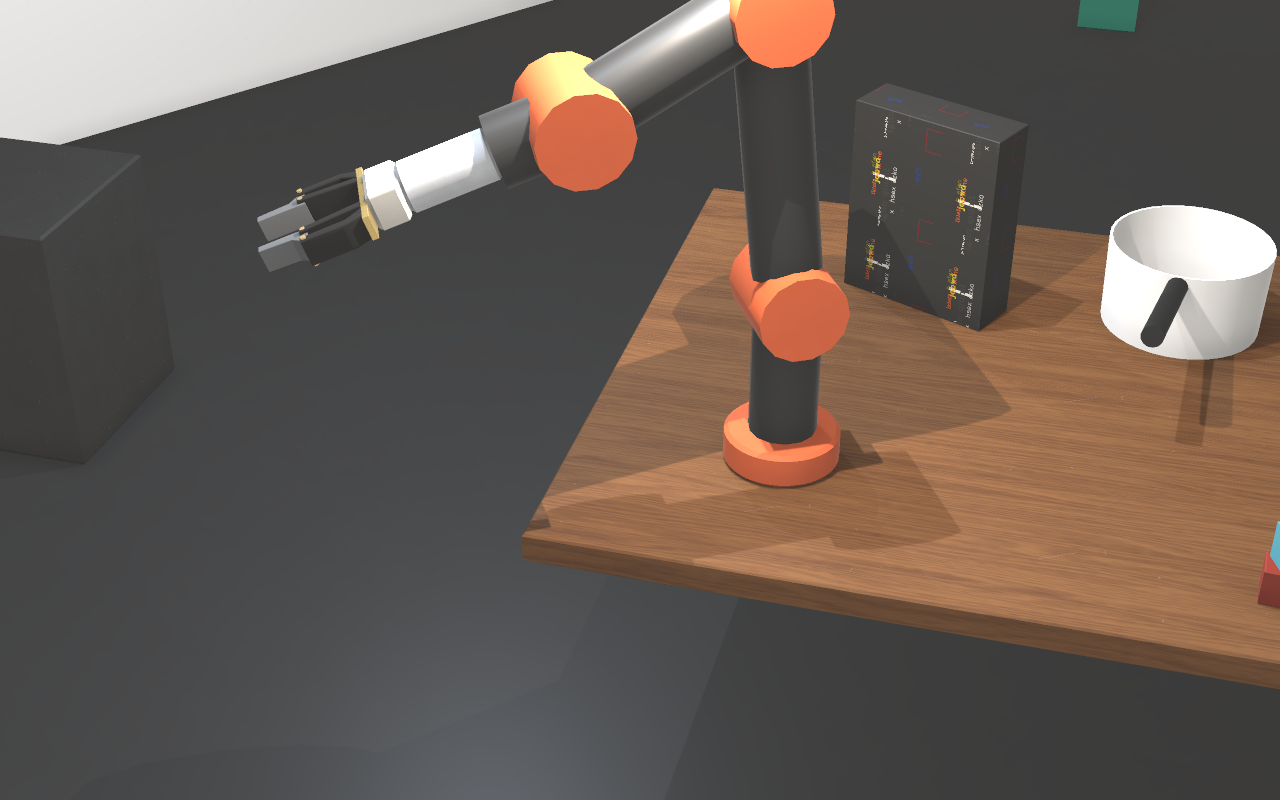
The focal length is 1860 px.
Operator: Judging by the image, how wide do you think the pot is? Tell me briefly.
Robot: Maybe 0.16 m.
Operator: Judging by the image, how wide do you think the box at (934, 204) is? Tell me briefly.
Robot: 0.18 m
